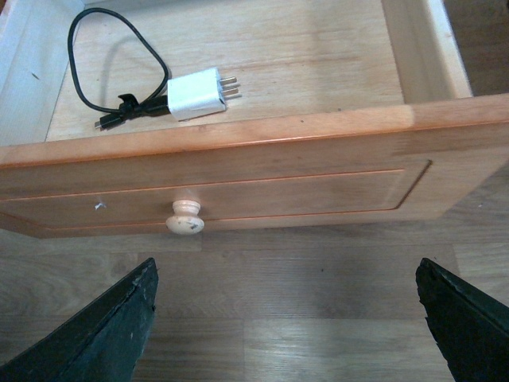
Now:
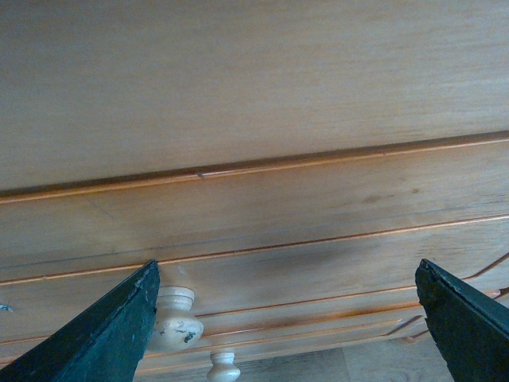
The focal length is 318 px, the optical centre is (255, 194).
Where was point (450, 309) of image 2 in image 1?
on the gripper
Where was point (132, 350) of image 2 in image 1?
on the gripper
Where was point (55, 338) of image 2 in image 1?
on the gripper
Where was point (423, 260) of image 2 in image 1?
on the gripper
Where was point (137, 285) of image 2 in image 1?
on the gripper
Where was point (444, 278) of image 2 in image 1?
on the gripper
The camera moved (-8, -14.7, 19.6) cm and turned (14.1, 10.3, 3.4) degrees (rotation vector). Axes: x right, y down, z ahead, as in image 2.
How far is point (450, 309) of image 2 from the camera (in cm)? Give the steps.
Same point in image 1: it moves with the camera, so can't triangulate
Estimated depth ≈ 8.3 cm
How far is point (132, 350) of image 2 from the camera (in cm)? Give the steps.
Same point in image 1: it moves with the camera, so can't triangulate
Estimated depth ≈ 8.2 cm
